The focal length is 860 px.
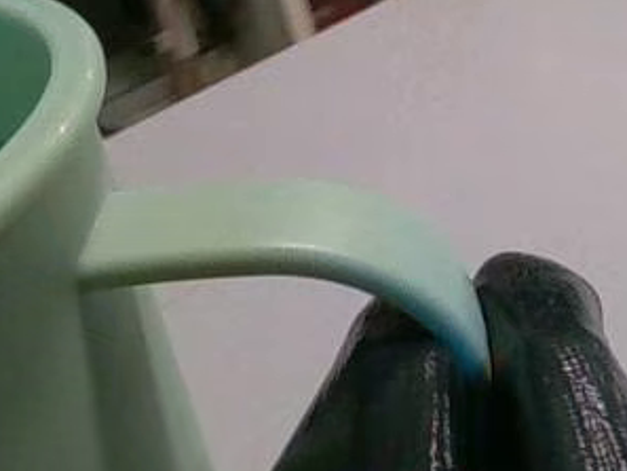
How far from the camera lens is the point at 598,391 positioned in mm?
67

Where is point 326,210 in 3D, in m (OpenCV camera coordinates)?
(0.001, -0.002, 0.079)

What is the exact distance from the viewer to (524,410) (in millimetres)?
68

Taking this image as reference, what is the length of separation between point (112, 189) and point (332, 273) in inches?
1.15

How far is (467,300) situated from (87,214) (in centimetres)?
3.8

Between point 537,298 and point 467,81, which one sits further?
point 467,81

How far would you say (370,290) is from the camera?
0.247ft

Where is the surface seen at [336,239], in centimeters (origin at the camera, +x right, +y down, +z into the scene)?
(0.2, 0.0, 7.6)

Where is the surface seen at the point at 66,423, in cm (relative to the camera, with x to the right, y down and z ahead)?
(-2.5, 1.9, 8.8)

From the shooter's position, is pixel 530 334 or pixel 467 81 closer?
pixel 530 334

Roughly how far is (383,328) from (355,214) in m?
0.01

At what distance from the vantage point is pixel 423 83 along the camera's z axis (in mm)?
506

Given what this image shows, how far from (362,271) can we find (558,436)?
0.070 feet

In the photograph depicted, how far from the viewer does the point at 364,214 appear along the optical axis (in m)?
0.08

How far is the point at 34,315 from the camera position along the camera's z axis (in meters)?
0.08

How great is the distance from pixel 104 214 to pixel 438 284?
0.03 m

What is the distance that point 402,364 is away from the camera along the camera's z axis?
0.07 metres

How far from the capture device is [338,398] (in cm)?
7.3

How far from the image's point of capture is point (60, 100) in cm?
8.5
